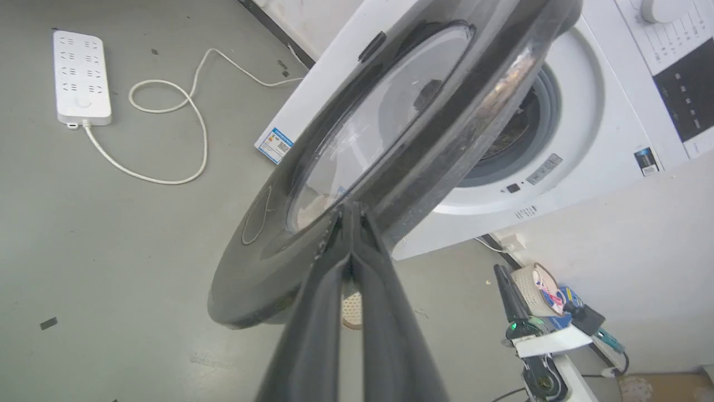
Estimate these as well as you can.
Give me the range from the camera to the surface at (252, 25).
Options: 83.8 inches | 180.5 inches | 38.9 inches | 18.0 inches
Answer: 38.9 inches
What is the distance between the camera and the surface at (176, 77)?
Options: 28.6 inches | 46.2 inches
Answer: 28.6 inches
What is the depth value of the surface at (588, 216)?
Options: 440.3 inches | 206.2 inches | 45.2 inches | 96.6 inches
Answer: 45.2 inches
